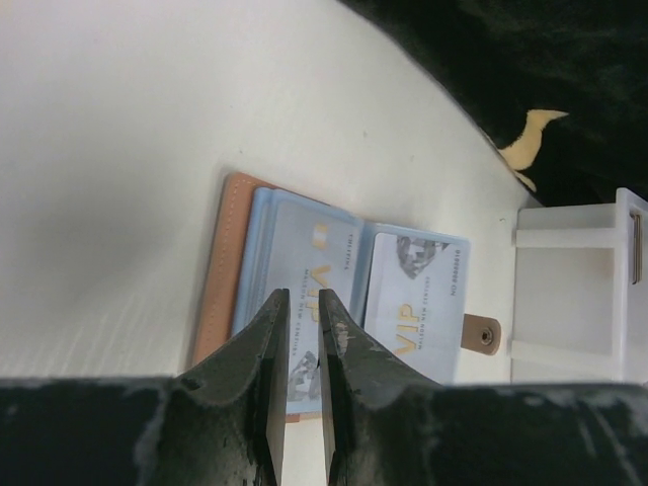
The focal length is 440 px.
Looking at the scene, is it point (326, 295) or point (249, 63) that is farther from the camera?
point (249, 63)

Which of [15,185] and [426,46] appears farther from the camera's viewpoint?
[426,46]

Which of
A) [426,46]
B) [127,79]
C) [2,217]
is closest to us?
[2,217]

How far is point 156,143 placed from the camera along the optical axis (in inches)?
6.34

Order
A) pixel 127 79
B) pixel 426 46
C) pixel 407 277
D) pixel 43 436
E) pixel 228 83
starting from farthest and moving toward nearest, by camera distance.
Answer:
pixel 426 46 → pixel 407 277 → pixel 228 83 → pixel 127 79 → pixel 43 436

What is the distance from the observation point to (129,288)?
0.15 m

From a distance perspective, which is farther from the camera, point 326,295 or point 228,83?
point 228,83

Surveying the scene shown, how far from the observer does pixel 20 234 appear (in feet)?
0.43

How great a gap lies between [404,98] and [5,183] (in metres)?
0.21

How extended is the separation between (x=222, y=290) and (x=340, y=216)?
7.0cm

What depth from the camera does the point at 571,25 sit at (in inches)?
9.68

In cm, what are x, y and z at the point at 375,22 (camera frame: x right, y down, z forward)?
(2.8, -12.1, 24.1)

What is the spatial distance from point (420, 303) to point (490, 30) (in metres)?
0.17

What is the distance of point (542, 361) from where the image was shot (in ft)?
1.12

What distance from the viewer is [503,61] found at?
0.29 metres

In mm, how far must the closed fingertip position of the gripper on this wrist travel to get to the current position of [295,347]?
51

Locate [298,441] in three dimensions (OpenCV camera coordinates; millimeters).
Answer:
(-13, 96, 209)

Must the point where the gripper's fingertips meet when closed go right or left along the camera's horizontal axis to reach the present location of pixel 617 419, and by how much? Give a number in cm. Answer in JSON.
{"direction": "right", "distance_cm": 2.8}

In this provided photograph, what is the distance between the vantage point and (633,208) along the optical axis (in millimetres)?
323

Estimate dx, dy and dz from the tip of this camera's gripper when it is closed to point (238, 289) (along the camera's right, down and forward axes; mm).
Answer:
(-28, 0, 28)

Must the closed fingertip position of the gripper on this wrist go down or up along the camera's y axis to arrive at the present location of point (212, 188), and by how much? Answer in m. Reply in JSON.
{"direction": "up", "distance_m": 0.041}

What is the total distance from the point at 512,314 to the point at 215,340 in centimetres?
27.8

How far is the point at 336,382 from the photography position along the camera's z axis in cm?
7.6

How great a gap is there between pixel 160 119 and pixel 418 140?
16.5 cm

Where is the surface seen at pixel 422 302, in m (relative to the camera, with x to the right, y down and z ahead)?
(0.052, 0.031, 0.234)

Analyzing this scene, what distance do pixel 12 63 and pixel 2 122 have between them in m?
0.02

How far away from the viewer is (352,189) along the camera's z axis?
234 mm
